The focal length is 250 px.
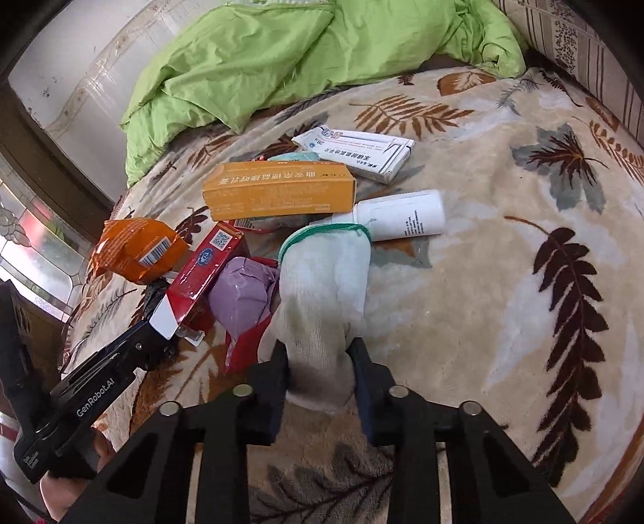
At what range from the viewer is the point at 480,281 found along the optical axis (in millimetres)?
126

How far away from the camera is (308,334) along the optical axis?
105 mm

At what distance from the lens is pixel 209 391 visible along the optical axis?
0.154 meters

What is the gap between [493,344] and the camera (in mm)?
105

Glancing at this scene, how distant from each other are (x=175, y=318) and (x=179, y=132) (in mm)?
482

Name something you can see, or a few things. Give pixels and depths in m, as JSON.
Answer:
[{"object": "white work glove", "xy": [317, 306], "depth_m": 0.112}, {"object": "purple bag", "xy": [245, 294], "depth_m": 0.147}, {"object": "orange box", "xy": [278, 189], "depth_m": 0.153}, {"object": "red carton", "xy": [201, 274], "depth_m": 0.150}, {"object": "white bottle", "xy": [402, 215], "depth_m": 0.147}]

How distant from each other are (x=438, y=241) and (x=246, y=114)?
426 mm

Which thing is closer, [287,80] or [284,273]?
[284,273]

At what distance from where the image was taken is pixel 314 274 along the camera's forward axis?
0.122 meters

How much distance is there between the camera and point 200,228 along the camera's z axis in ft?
0.877

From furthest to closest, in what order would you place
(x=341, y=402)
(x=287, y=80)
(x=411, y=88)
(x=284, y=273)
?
(x=287, y=80) → (x=411, y=88) → (x=284, y=273) → (x=341, y=402)

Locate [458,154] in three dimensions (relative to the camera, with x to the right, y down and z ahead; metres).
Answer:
(0.133, -0.117, 0.184)

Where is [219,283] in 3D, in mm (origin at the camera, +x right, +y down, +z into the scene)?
(-64, 3, 152)

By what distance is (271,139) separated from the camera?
1.062 ft

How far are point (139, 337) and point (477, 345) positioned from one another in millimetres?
223

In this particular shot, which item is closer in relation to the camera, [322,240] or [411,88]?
[322,240]

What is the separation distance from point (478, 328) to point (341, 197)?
118 millimetres

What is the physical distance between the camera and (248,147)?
0.335m
